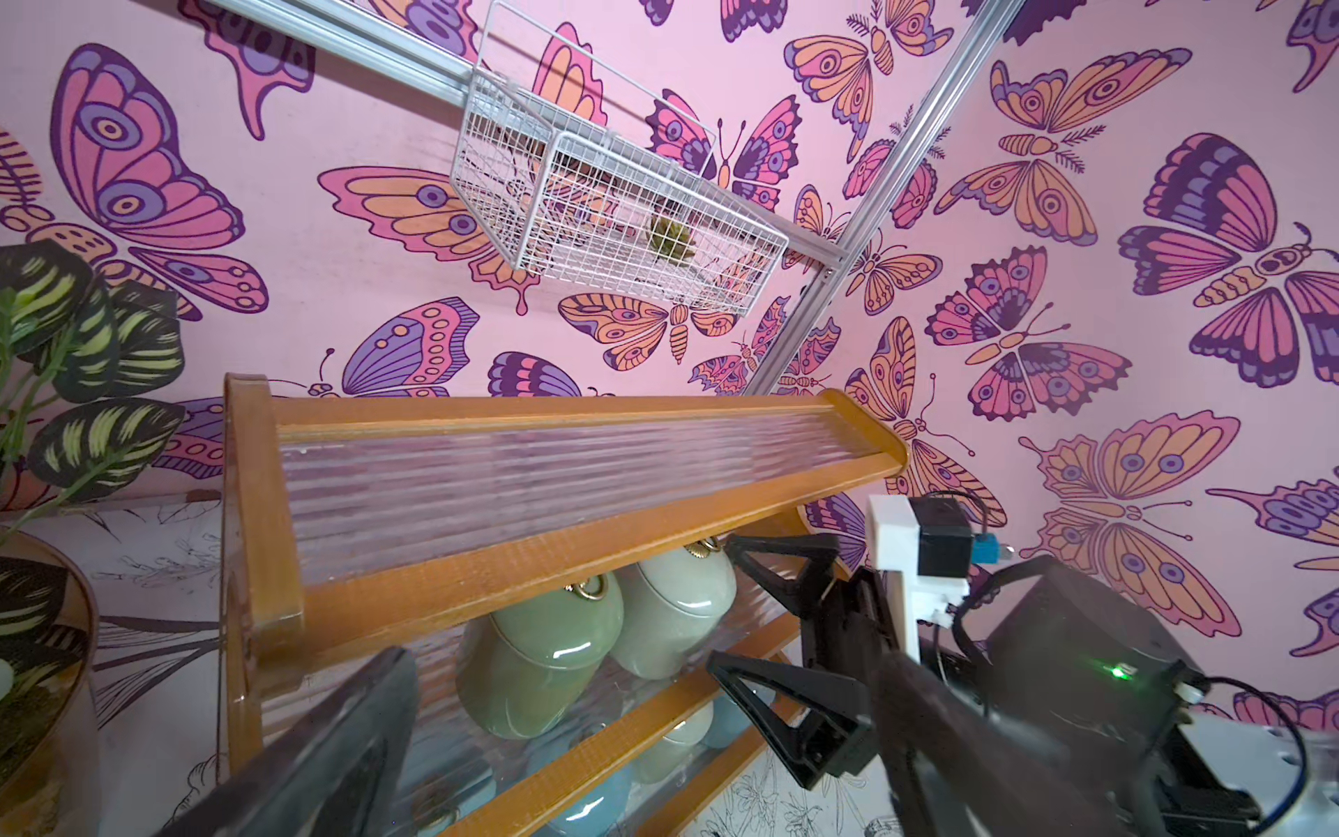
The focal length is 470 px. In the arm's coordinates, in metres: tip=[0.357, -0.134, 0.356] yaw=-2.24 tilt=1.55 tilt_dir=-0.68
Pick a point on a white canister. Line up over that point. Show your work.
White canister: at (681, 585)
Spot straight below the gripper: (550, 821)
Error right in the picture ~ 0.072 m
Error up in the picture ~ 0.143 m
Picture right, in the arm's axes = (cos(yaw), sin(yaw)) = (cos(-2.24), sin(-2.24)) = (-0.620, -0.784)
Picture up, in the arm's axes = (-sin(yaw), cos(yaw)) = (0.784, -0.620)
Move = error right * picture right + error up * picture up = 0.072 * (-0.620, -0.784) + 0.143 * (0.784, -0.620) = (0.067, -0.145) m
Goal = tip + move = (0.357, -0.134) + (0.067, -0.145) = (0.424, -0.279) m
Distance to move = sqrt(0.067**2 + (-0.145)**2) = 0.160 m
Lined up already (within 0.02 m)? 0.160 >= 0.02, so no
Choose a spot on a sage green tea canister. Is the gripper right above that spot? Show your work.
Sage green tea canister: at (537, 646)
Spot straight below the gripper: (550, 821)
Error right in the picture ~ -0.005 m
Error up in the picture ~ 0.083 m
Picture right, in the arm's axes = (cos(yaw), sin(yaw)) = (cos(-2.24), sin(-2.24)) = (-0.620, -0.784)
Picture up, in the arm's axes = (-sin(yaw), cos(yaw)) = (0.784, -0.620)
Move = error right * picture right + error up * picture up = -0.005 * (-0.620, -0.784) + 0.083 * (0.784, -0.620) = (0.068, -0.048) m
Goal = tip + move = (0.357, -0.134) + (0.068, -0.048) = (0.425, -0.182) m
Distance to move = sqrt(0.068**2 + (-0.048)**2) = 0.083 m
Lined up (within 0.02 m)? 0.083 >= 0.02, so no
